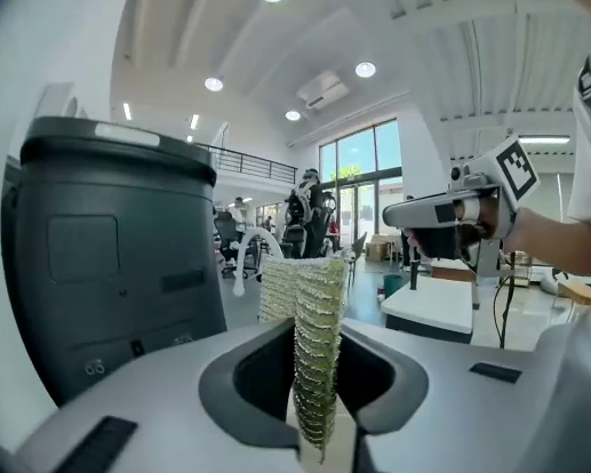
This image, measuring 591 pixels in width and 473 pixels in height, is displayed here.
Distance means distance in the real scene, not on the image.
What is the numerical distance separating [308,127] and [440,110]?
16.349 feet

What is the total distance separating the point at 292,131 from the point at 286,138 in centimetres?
44.4

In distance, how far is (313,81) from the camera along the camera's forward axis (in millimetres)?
3799

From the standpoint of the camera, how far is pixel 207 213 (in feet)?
1.520

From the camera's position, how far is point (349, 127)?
4.839 metres

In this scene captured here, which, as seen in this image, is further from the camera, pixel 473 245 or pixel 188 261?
pixel 188 261

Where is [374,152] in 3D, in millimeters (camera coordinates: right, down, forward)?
(2450, -2682, 4762)

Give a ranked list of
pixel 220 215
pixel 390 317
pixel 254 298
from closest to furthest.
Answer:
pixel 390 317 < pixel 254 298 < pixel 220 215

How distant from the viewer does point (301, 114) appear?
5.420 metres

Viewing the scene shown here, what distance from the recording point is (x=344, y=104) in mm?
4457

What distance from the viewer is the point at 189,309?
382mm

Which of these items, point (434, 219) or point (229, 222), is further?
point (229, 222)

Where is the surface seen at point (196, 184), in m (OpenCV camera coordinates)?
(-0.258, -0.133, 0.410)

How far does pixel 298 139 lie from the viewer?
6079mm

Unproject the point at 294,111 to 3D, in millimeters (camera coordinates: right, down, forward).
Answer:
(-117, -4150, 4974)

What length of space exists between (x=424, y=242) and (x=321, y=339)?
20.4 cm

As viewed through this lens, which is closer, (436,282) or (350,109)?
(436,282)

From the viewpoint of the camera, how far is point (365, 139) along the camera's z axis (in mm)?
4944

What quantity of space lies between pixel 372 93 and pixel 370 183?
8.898 feet

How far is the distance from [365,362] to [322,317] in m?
0.029

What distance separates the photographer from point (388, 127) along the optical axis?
426.4cm

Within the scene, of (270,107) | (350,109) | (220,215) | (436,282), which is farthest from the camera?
(270,107)
